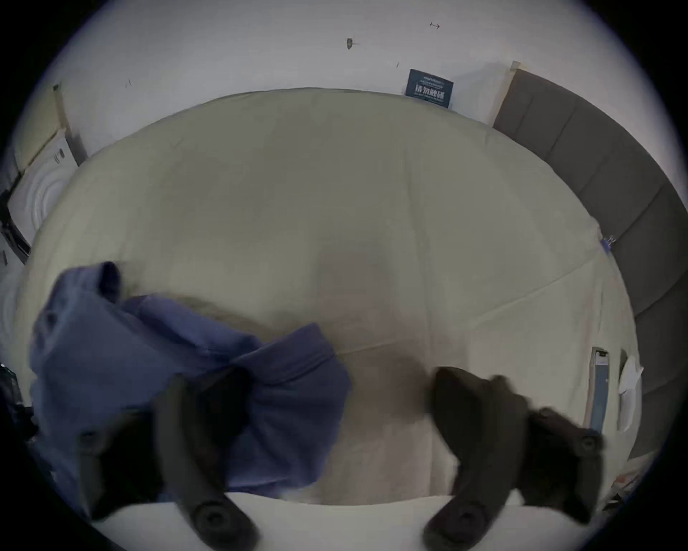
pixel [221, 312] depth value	0.126 m
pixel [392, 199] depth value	0.182 m
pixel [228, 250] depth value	0.151 m
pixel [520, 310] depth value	0.127 m
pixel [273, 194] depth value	0.185 m
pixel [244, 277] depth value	0.140 m
